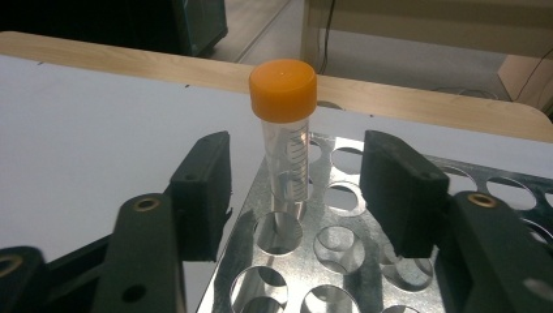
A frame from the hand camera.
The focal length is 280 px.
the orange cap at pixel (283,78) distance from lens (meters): 0.086
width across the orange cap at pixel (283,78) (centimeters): 2.0
